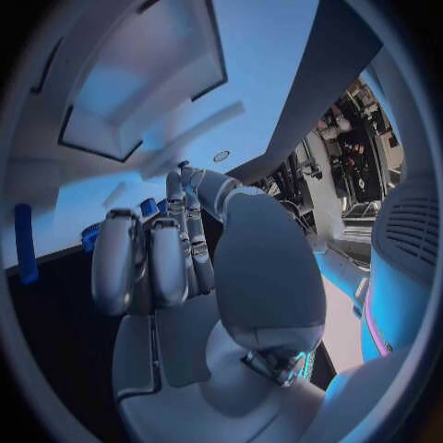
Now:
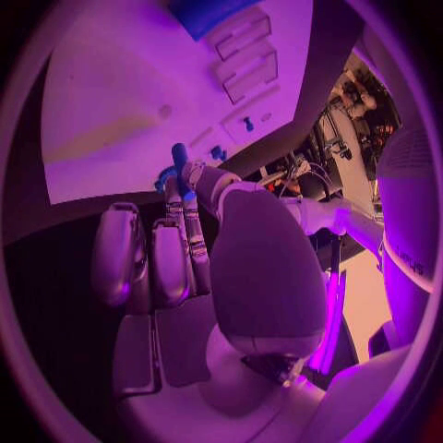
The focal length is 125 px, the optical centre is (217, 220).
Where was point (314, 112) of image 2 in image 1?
[293, 140]
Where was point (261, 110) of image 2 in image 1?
[211, 148]
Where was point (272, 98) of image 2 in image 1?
[231, 127]
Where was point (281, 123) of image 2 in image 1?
[250, 157]
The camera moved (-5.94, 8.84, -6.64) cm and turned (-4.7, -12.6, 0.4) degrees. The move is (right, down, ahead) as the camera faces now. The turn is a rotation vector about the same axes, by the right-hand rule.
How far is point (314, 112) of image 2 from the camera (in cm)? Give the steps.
Same point in image 1: (293, 140)
Lens distortion: too large to triangulate
Depth ~ 24.6 cm
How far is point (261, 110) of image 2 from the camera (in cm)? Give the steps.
Same point in image 1: (211, 148)
Lens distortion: too large to triangulate
Depth ~ 18.5 cm
